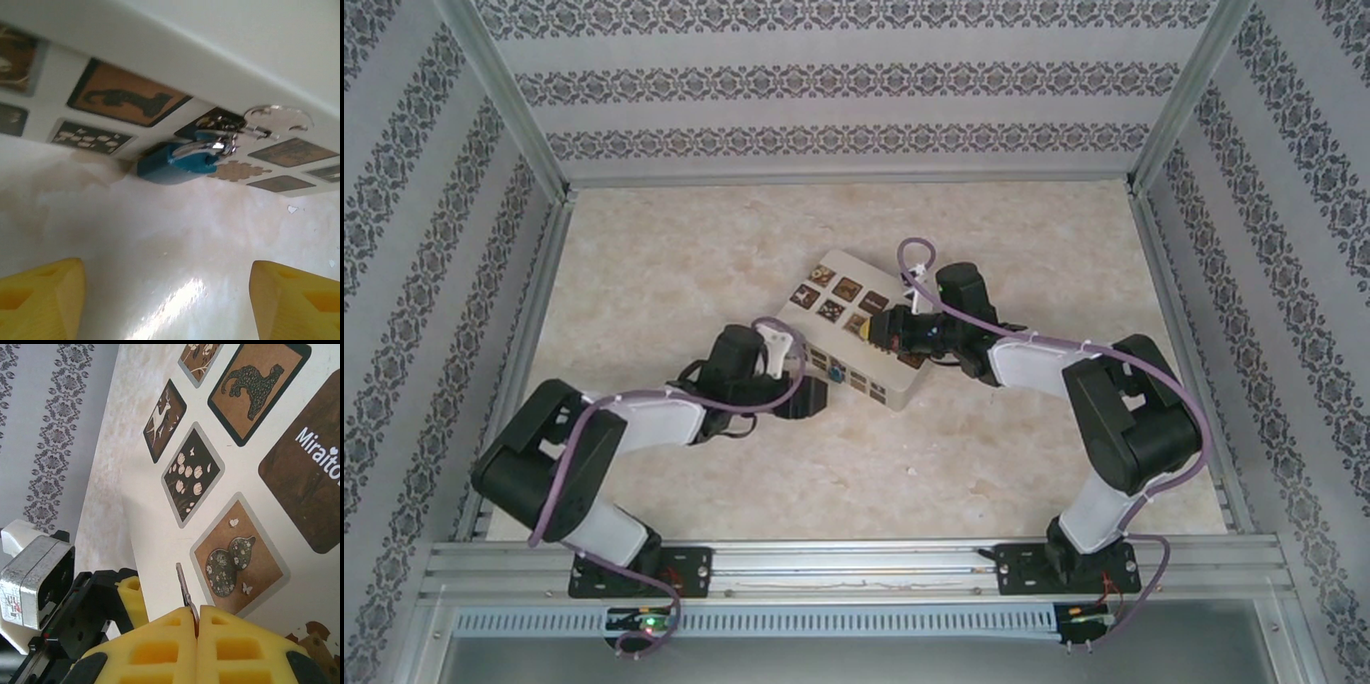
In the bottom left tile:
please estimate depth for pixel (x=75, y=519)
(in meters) The camera is 0.702 m from pixel (x=75, y=519).
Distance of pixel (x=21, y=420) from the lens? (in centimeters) Approximately 60.8 cm.
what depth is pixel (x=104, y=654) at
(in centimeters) Estimated at 6.5 cm.
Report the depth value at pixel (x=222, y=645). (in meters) Roughly 0.069 m from the viewpoint.
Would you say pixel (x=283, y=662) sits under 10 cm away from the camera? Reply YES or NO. YES
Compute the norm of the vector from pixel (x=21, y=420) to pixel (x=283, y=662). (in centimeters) It comes to 68.3 cm.
